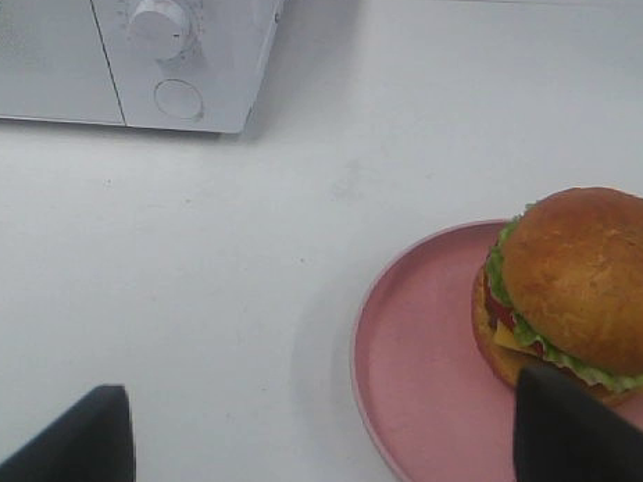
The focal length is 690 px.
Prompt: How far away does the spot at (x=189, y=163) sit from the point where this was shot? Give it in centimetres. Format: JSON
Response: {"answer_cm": 53.3}

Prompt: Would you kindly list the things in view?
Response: Burger, pink plate, grey object with a knob, white surface, gripper fingers

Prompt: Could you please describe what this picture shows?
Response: A burger sits on a pink plate on a white surface, with part of a grey appliance-like object with a round knob at the top left and dark gripper fingers at the bottom edge.

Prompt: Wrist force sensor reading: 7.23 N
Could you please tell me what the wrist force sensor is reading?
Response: The wrist force sensor is reading 7.23 N.

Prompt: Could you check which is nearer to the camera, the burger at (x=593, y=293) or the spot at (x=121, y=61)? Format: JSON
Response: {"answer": "burger at (x=593, y=293)"}

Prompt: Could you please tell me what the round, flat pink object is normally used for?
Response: Serving food

